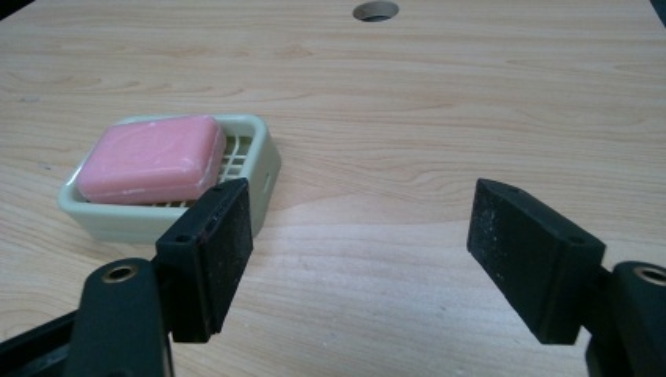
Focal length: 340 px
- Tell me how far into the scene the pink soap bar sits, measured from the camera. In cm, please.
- 19.4 centimeters.
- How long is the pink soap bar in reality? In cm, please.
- 8.0 centimeters.
